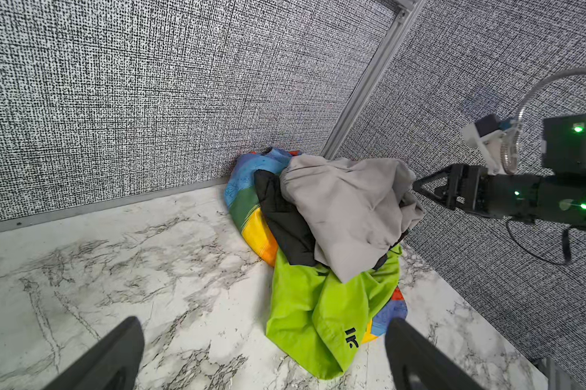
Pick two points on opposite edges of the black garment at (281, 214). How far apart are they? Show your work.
True size ≈ 21.6 cm
Edges: (257, 170), (310, 266)
Size in pixels = √((310 − 257)² + (266 − 170)²) = 110 px
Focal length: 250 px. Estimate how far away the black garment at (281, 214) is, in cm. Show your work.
Distance from the camera = focal length × true size / size in pixels = 250 × 21.6 / 110 = 49.1 cm
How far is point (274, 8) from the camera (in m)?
0.47
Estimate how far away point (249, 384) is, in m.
0.34
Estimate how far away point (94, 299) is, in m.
0.35
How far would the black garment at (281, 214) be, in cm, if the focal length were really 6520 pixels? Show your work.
Distance from the camera = focal length × true size / size in pixels = 6520 × 21.6 / 110 = 1280.3 cm
